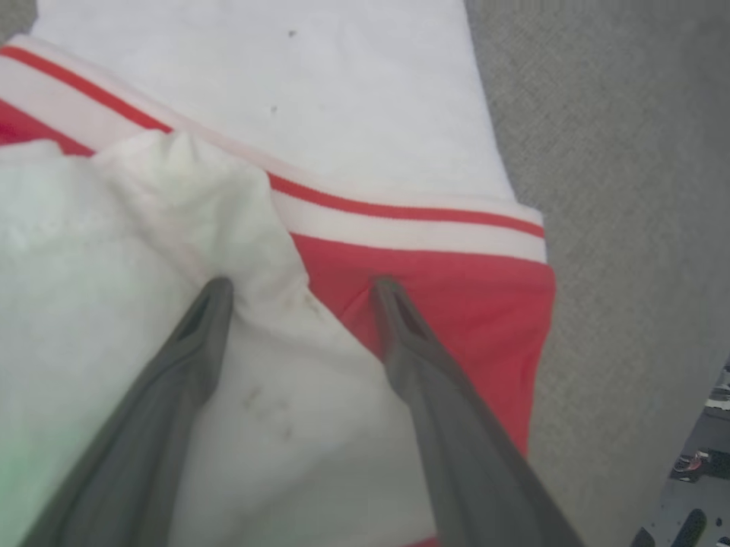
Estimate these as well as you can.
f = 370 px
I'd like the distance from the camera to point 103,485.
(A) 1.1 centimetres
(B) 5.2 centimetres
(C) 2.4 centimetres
(B)
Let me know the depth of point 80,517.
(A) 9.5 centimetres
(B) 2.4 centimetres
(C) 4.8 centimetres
(C)
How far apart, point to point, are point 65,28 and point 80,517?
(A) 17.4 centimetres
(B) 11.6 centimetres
(B)
